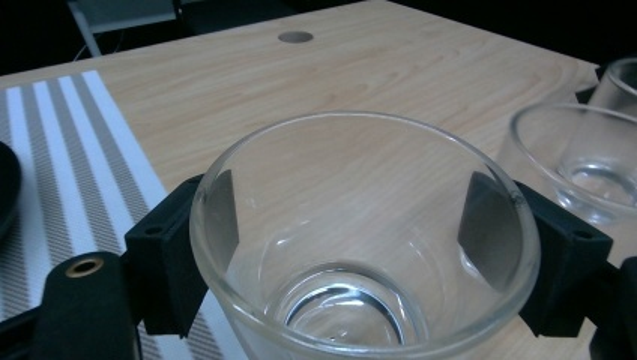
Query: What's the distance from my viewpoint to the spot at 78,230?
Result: 200 millimetres.
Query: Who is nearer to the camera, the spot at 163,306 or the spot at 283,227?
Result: The spot at 163,306.
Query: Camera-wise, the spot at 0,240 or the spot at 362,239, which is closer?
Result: The spot at 362,239.
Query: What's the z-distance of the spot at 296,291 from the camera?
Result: 139 millimetres.
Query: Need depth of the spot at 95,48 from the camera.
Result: 1407 millimetres.
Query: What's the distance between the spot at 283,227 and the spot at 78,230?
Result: 154 millimetres.
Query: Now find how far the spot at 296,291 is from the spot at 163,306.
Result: 76 millimetres.
